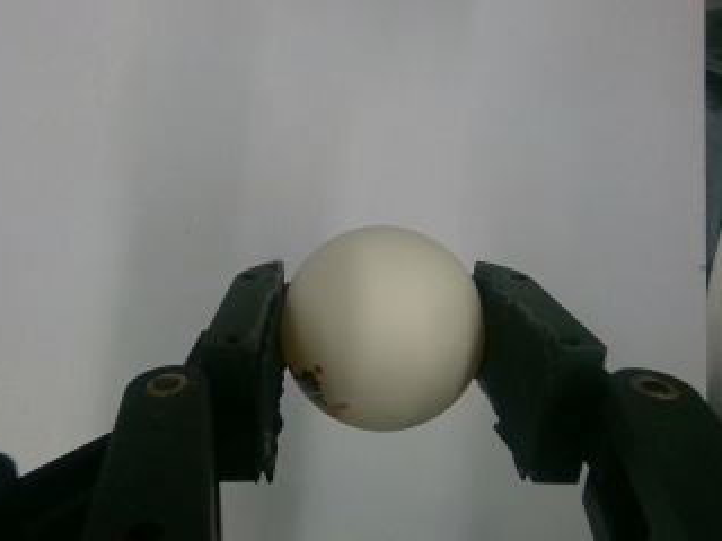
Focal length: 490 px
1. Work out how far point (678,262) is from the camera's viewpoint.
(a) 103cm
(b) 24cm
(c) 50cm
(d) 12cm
(b) 24cm
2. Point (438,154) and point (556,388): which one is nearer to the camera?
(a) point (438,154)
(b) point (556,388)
(b) point (556,388)
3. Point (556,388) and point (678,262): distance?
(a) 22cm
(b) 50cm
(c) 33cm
(a) 22cm
